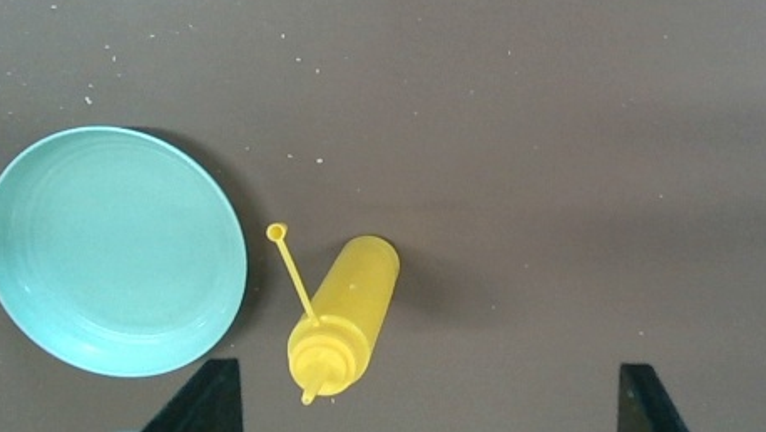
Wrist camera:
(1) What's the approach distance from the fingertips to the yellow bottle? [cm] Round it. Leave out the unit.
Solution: 19
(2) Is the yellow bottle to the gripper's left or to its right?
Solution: left
